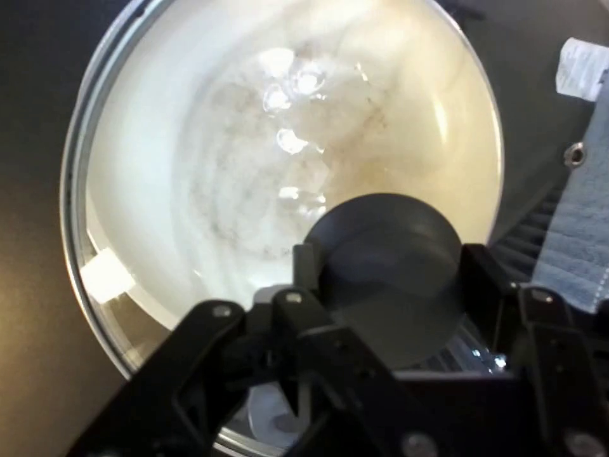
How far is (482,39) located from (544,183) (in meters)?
0.113

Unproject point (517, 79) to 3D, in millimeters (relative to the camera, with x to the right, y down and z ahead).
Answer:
(147, -103, 321)

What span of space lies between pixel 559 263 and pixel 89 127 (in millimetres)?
339

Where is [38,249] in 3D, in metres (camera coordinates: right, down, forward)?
(-0.220, 0.018, 0.386)

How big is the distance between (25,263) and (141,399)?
365 mm

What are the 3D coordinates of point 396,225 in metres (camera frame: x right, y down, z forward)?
(0.032, -0.001, 0.161)

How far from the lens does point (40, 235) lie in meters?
0.381

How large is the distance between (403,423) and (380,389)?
0.010 m

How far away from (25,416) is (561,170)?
51.3 centimetres

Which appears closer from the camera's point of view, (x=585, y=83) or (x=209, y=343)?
(x=209, y=343)

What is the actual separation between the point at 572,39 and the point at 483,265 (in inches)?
9.63

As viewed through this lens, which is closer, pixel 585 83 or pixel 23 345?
pixel 585 83

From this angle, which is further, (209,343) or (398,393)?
(209,343)

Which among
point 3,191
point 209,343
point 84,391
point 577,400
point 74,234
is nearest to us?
point 577,400

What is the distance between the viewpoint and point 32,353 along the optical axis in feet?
1.375

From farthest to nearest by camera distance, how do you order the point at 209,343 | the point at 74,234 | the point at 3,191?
the point at 3,191 > the point at 74,234 > the point at 209,343

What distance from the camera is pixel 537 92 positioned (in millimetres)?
322

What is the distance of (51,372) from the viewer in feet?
1.393

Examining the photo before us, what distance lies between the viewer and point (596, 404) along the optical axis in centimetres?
8.0

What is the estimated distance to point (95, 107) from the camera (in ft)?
0.624

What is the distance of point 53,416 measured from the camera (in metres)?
0.440

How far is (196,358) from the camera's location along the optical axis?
0.099 metres

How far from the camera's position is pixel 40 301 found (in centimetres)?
40.2
